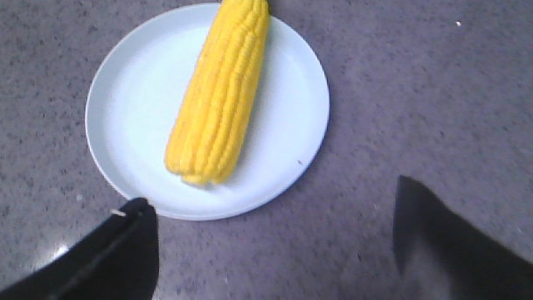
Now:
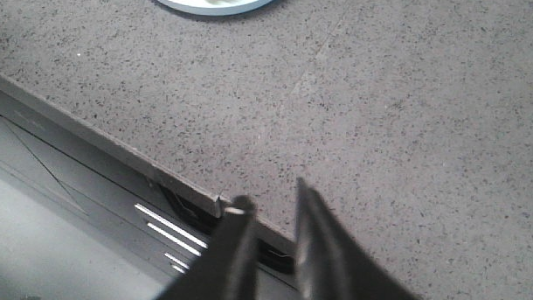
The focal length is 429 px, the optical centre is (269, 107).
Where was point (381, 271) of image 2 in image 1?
on the gripper
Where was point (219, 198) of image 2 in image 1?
out of view
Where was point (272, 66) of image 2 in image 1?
[282, 296]
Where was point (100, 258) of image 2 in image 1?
hidden
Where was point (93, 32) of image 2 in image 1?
[53, 245]
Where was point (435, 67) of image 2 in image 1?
hidden
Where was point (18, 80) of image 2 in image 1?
out of view
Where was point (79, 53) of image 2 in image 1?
hidden
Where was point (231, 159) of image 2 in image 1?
out of view
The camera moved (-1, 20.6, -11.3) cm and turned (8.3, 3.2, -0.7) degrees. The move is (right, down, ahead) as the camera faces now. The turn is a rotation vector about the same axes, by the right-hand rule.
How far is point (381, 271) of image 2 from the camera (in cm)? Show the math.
Same point in image 1: it moves with the camera, so can't triangulate
Estimated depth: about 7.7 cm
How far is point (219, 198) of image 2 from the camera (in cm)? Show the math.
Same point in image 1: out of view, so can't triangulate
Estimated depth: about 31.3 cm
